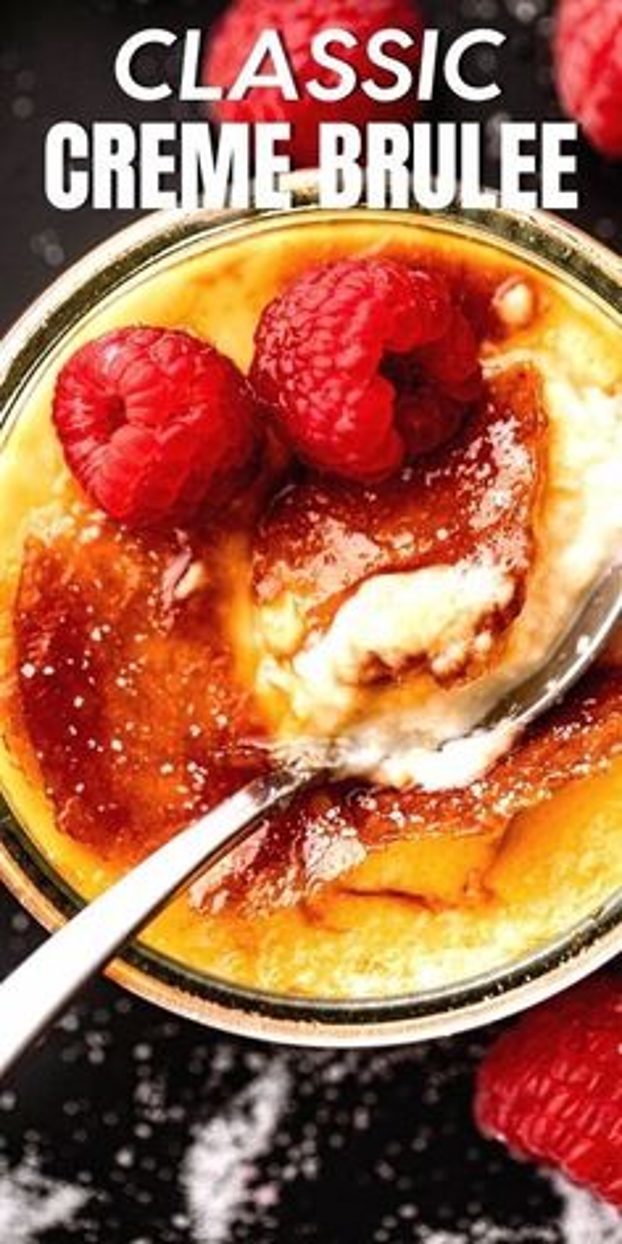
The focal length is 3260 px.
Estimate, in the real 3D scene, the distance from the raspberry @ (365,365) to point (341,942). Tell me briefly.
Around 61 mm, point to point.
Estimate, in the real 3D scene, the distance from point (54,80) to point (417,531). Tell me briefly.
Around 77 mm, point to point.
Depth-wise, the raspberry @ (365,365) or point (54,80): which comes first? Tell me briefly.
The raspberry @ (365,365), it seems.
